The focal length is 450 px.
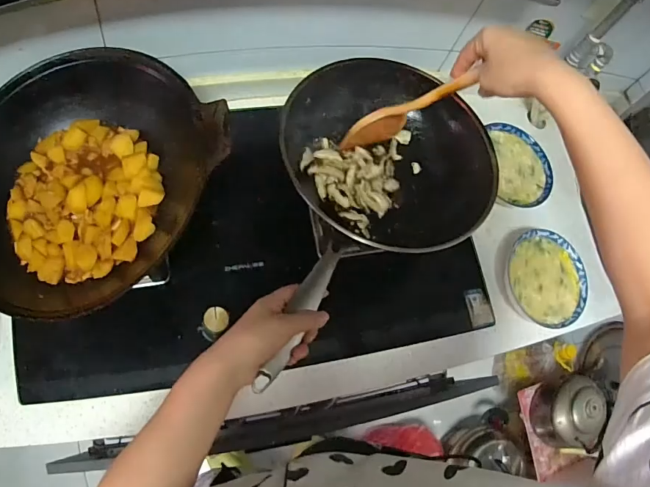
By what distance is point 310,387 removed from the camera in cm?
63.3

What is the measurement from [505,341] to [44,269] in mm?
708

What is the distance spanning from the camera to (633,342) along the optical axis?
251 millimetres

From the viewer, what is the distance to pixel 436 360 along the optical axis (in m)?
0.677

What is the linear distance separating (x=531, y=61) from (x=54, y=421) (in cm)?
70.4

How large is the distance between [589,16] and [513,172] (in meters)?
0.347

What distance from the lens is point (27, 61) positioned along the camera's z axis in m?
0.496

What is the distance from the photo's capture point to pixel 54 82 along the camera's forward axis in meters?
0.534

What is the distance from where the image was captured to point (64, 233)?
0.510 metres

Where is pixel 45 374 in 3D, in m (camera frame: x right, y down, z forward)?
(-0.400, 0.178, 0.530)

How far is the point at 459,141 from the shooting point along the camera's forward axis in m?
0.666

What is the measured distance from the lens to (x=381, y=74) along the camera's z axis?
0.656 m

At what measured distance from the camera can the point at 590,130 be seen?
272 mm

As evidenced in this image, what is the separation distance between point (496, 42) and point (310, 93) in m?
0.330

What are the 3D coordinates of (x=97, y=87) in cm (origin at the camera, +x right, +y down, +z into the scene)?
(-32.3, -22.1, 55.2)

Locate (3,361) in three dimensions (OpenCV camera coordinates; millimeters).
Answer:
(-487, 167, 532)

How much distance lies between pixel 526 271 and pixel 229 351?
20.87 inches
